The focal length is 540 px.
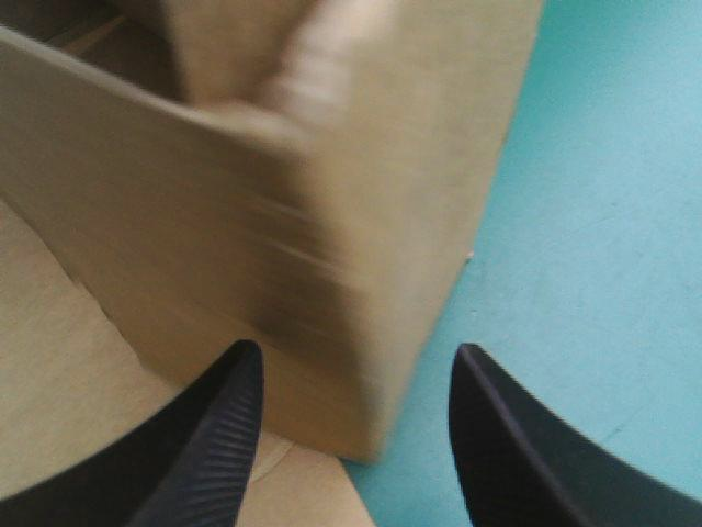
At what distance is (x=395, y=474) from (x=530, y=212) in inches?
5.30

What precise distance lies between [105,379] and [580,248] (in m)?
0.215

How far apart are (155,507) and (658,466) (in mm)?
206

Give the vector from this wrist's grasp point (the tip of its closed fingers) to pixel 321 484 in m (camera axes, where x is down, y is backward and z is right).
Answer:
(0.060, -0.082, -0.012)

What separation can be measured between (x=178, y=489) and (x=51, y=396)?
0.617ft

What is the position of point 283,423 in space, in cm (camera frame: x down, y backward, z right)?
(6.6, -19.3, -2.3)

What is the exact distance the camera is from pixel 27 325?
0.239 m

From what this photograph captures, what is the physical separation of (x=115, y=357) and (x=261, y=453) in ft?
0.248

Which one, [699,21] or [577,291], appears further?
[699,21]

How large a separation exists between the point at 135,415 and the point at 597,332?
0.635 feet

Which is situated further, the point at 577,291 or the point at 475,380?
the point at 577,291

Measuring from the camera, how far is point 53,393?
0.224m

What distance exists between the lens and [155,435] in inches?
3.15

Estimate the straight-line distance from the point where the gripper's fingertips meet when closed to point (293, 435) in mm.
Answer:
90

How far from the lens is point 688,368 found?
22.3 centimetres

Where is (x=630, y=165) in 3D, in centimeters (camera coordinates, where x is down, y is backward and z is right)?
(-3.6, -27.3, 14.0)

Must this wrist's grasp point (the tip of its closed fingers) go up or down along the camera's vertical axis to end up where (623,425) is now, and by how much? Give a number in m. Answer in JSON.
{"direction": "down", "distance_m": 0.041}

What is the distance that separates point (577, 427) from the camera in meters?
0.213

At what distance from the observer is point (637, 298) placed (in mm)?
238

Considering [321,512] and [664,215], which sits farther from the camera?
[664,215]

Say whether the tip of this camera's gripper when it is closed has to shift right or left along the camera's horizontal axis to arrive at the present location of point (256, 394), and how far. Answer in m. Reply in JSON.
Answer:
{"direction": "left", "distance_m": 0.021}

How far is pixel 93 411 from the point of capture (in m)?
0.221

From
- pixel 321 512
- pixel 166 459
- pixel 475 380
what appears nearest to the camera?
pixel 166 459

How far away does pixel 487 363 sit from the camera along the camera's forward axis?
10.8 cm

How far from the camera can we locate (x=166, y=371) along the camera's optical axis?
0.690ft

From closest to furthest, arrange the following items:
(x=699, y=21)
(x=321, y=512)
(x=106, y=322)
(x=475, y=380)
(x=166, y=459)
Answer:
(x=166, y=459)
(x=475, y=380)
(x=321, y=512)
(x=106, y=322)
(x=699, y=21)

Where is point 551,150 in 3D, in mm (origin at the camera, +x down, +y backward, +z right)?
(-44, -278, 103)
